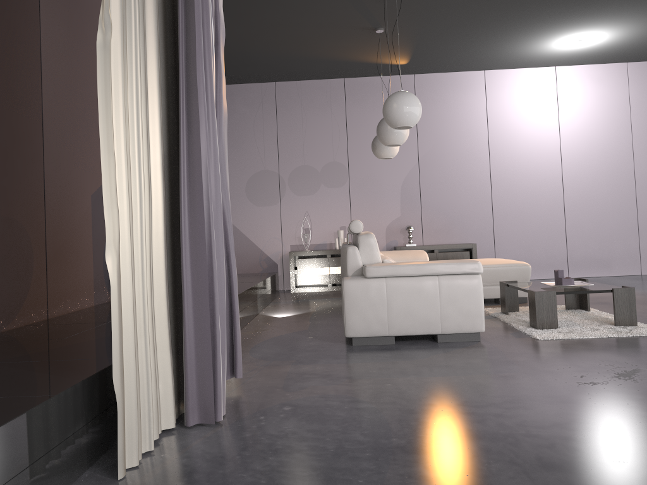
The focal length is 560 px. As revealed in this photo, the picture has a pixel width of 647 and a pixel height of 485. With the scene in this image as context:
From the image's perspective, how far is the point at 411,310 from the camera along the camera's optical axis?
12.1ft

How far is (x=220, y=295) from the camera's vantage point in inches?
94.7

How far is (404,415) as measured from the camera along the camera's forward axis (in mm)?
2271

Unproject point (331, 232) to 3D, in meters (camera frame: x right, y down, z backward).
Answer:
(0.11, 0.25, -7.97)

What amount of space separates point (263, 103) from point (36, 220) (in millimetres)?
4983

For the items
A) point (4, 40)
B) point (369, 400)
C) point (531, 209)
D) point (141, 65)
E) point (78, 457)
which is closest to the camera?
point (78, 457)

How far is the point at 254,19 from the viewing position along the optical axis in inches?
227

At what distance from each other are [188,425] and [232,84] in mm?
6519

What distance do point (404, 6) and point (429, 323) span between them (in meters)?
3.38

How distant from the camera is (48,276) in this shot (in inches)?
141

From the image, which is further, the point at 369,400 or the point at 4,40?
the point at 4,40

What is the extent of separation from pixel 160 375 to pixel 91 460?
15.3 inches

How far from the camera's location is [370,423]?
7.21ft

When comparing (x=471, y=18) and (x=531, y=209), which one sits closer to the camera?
(x=471, y=18)

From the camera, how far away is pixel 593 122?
789cm

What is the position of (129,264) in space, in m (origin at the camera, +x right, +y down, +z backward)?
(-0.65, 0.17, -1.89)

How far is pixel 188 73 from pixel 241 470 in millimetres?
1496

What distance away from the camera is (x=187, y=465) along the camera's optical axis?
1864 mm

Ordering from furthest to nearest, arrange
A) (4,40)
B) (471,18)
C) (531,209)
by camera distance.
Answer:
(531,209) > (471,18) > (4,40)

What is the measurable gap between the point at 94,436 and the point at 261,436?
23.2 inches

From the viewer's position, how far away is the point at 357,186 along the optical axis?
7983 mm

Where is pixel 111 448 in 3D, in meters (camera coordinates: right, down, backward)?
(-0.78, 0.86, -2.06)
